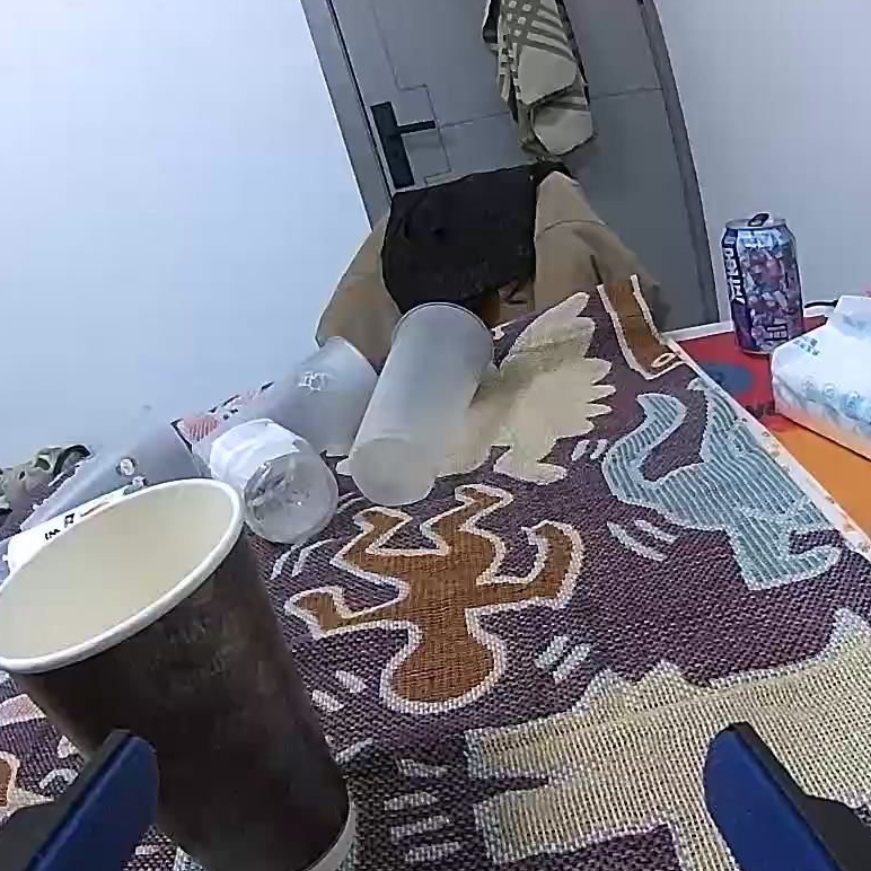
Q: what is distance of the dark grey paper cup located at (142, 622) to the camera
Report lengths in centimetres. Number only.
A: 15.1
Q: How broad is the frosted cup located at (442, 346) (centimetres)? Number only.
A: 6.8
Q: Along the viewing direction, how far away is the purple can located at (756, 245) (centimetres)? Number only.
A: 47.9
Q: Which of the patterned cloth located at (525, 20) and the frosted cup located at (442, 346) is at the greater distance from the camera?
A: patterned cloth
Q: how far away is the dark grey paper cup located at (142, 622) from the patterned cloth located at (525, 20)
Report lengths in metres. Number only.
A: 1.729
